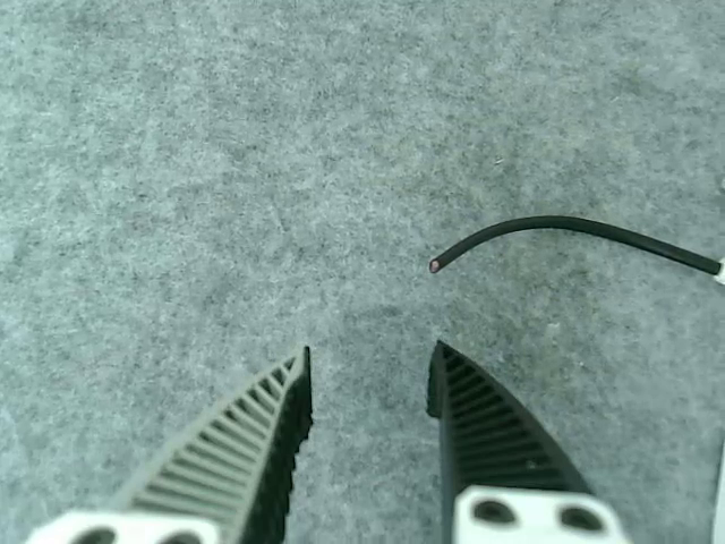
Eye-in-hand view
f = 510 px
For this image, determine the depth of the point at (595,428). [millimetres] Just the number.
177
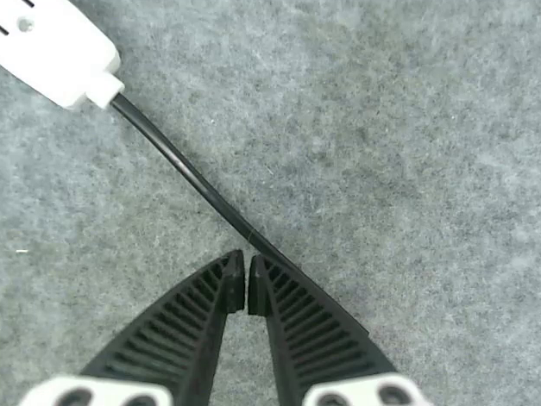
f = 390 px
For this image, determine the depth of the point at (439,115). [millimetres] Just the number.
168
